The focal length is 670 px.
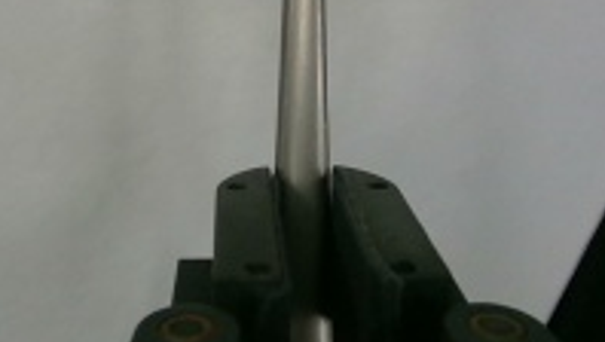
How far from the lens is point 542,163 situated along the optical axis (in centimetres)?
16.1

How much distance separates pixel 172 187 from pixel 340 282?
6.4 cm

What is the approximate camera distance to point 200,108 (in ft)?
0.47

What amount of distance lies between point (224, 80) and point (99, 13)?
3.0cm

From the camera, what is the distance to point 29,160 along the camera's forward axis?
135mm

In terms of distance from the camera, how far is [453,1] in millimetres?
157

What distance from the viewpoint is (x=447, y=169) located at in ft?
0.51

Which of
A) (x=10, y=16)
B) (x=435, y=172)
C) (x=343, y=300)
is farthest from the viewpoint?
(x=435, y=172)

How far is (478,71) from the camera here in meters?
0.16

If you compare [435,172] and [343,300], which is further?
[435,172]

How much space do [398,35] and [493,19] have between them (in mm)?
23

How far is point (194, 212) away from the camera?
0.470 feet

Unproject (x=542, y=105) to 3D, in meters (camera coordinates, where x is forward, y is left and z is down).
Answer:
(0.162, -0.056, -0.015)

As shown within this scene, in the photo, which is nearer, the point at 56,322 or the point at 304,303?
the point at 304,303

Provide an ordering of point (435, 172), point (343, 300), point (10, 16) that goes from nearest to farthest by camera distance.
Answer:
1. point (343, 300)
2. point (10, 16)
3. point (435, 172)

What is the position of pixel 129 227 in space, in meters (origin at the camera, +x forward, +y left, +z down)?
(0.140, 0.037, 0.012)

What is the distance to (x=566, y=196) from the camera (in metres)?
0.16

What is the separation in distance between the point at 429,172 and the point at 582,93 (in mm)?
43

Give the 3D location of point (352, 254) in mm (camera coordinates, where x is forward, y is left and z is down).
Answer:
(83, -6, 10)

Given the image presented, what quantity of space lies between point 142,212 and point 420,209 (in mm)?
63

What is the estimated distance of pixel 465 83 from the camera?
157mm

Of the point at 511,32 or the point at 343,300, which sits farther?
the point at 511,32

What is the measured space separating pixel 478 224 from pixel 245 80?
0.06m
